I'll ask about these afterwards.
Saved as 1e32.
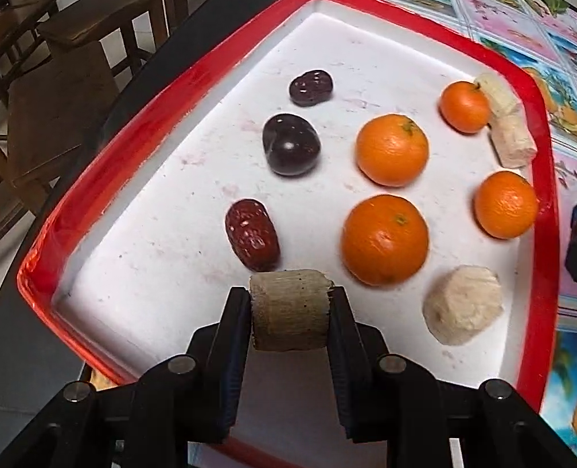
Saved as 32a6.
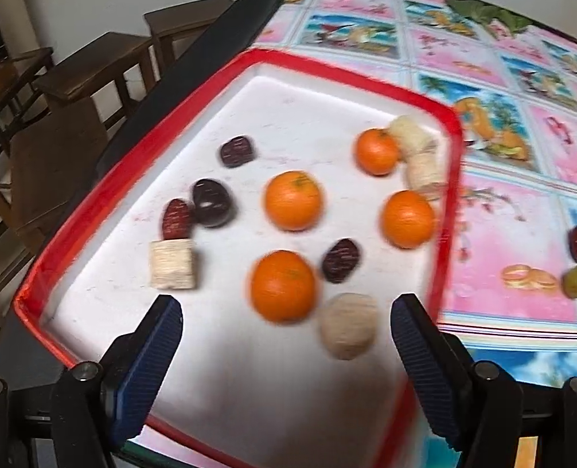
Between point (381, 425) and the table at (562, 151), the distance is 34 cm.
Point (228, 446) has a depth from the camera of 15 cm.
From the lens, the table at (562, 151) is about 29 cm away.
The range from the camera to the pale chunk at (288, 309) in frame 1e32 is 11 cm.
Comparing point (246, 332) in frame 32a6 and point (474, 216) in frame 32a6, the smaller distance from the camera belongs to point (246, 332) in frame 32a6.
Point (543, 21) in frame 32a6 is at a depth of 100 cm.
